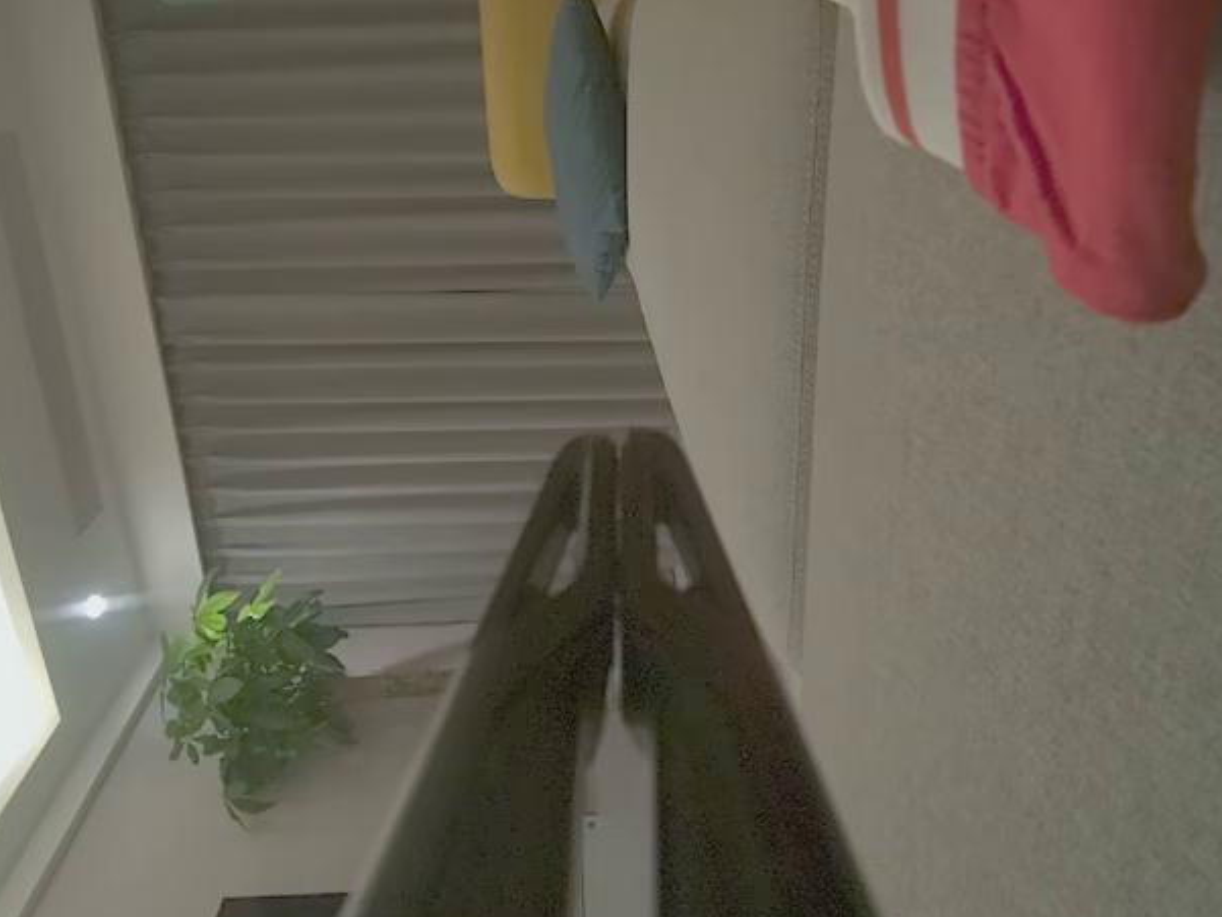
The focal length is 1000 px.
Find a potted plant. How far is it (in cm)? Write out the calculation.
Pixel: (251, 688)
Opposite edges: (171, 750), (326, 625)
Size in pixels = √((326 - 171)² + (750 - 625)²) = 199 px
Real size ≈ 66.4 cm
Depth = focal length · real size / size in pixels = 1000 · 66.4 / 199 = 333.7 cm
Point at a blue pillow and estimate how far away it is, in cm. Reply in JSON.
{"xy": [584, 98], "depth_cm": 174.9}
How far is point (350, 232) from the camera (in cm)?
385.7
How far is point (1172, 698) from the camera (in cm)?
18.6
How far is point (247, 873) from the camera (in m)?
3.19
